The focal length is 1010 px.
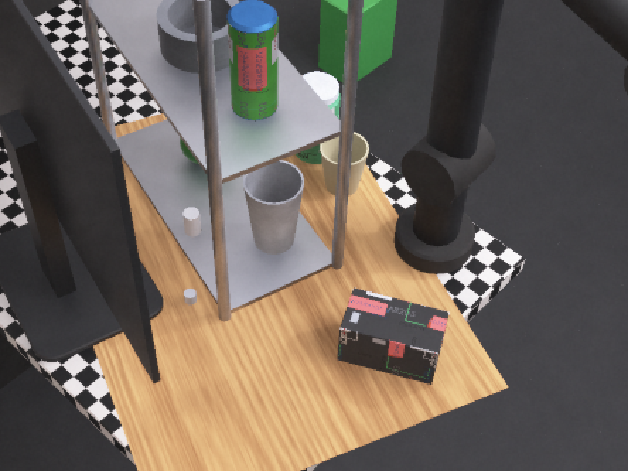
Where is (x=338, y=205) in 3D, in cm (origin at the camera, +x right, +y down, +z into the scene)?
(3.0, -3.6, 123.6)

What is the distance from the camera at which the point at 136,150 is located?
1.450m

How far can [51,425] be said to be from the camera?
2.105m

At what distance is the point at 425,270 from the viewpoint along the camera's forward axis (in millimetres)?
1326

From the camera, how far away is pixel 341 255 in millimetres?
1313

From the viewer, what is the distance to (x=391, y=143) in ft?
8.693

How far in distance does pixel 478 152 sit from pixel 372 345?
266 millimetres

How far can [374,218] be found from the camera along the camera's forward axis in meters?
1.391

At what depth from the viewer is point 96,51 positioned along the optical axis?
132.6 cm

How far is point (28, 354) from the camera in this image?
4.077ft

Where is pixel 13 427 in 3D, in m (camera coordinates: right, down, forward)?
(-0.620, 0.397, 2.099)

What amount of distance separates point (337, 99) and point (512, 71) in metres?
1.584

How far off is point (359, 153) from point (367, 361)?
0.319 m
